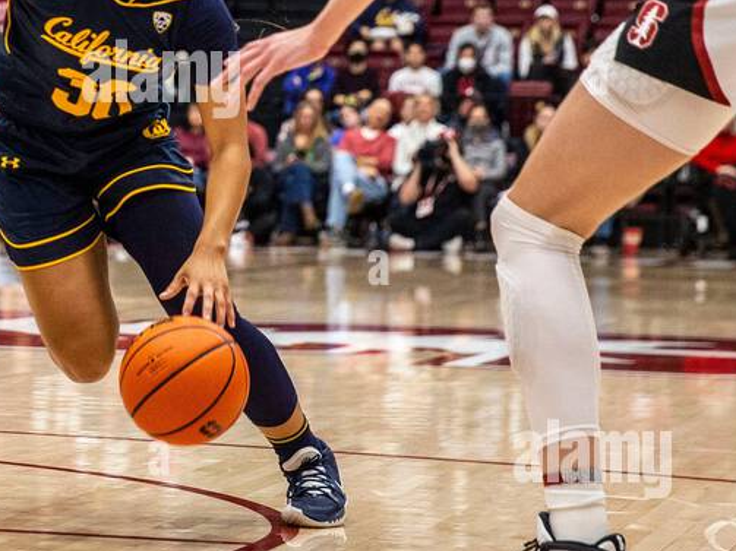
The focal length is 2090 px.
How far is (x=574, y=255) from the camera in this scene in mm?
3821

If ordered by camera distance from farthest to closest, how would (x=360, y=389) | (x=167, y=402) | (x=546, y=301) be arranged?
(x=360, y=389)
(x=167, y=402)
(x=546, y=301)

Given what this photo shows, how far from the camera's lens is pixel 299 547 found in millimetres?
4469

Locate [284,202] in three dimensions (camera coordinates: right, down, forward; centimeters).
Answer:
(-65, -57, 1640)

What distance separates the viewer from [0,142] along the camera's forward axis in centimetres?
506

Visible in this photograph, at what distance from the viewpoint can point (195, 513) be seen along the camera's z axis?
4847 millimetres

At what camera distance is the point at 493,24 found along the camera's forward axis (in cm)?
1731

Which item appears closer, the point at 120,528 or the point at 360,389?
the point at 120,528

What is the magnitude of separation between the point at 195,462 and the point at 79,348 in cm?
75

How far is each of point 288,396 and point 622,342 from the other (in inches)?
185

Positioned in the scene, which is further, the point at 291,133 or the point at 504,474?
the point at 291,133

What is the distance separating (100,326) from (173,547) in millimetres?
775

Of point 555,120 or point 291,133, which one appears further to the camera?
point 291,133

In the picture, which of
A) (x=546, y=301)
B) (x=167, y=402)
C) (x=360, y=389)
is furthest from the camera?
(x=360, y=389)

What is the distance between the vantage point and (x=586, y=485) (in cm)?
374

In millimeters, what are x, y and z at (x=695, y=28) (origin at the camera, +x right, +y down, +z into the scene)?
(559, -424, 3634)

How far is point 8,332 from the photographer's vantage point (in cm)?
892

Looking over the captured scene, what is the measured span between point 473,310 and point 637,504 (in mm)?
5816

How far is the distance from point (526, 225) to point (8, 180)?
1695 mm

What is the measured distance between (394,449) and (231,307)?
1384mm

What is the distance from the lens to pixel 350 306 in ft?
35.7

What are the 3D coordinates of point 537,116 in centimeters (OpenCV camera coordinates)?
(125, -118, 1563)

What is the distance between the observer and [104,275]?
512 centimetres
